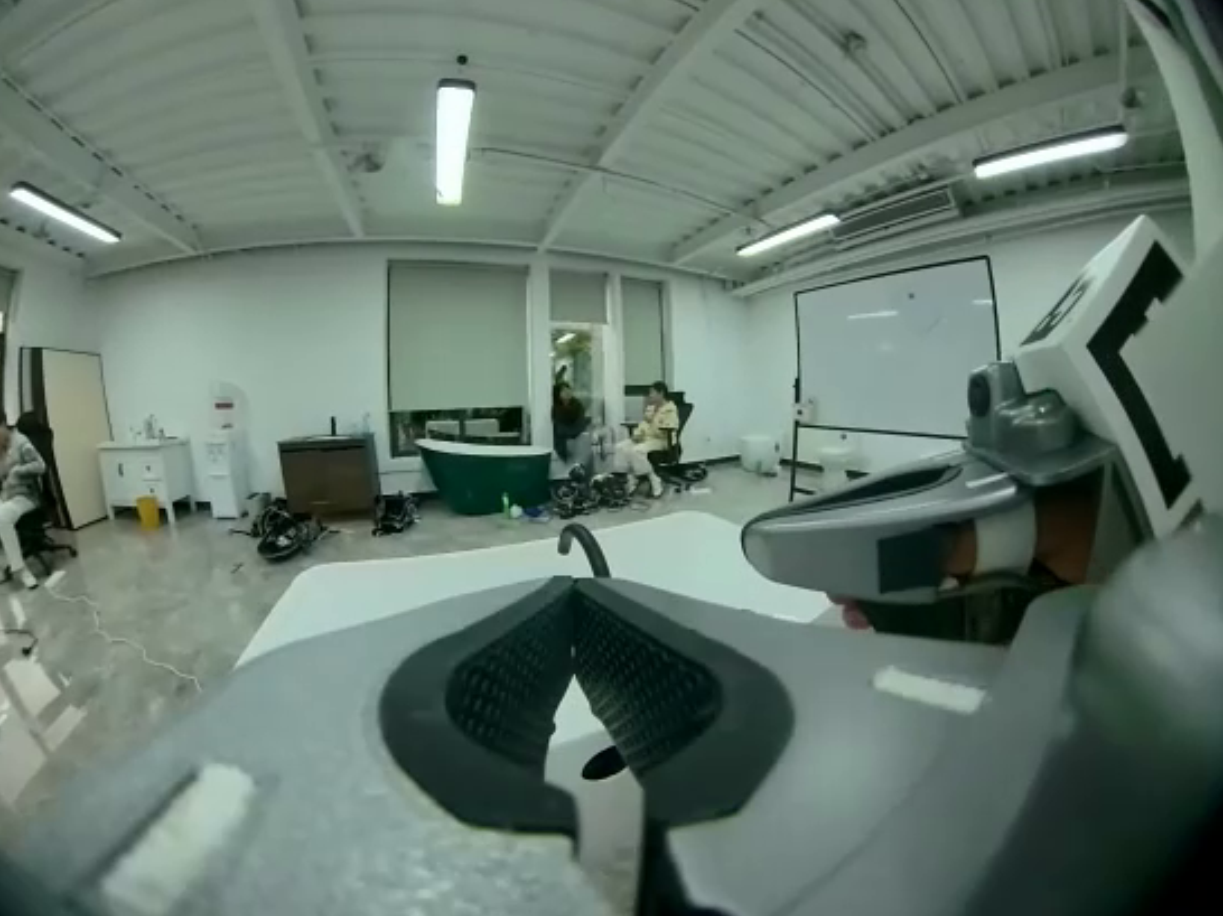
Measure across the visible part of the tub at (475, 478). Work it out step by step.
Actual size ≈ 101.4 cm
Edge pixels: (431, 475), (547, 483)
Apparent size = √((547 − 431)² + (483 − 475)²) = 116 px
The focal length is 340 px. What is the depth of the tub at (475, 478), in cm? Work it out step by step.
Depth = focal length × actual size ÷ apparent size = 340 × 101.4 ÷ 116 = 297.2 cm
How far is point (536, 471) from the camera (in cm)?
297.3
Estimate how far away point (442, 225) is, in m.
2.923
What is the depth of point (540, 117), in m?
1.701
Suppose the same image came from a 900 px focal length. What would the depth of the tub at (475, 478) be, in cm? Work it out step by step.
Depth = focal length × actual size ÷ apparent size = 900 × 101.4 ÷ 116 = 786.7 cm
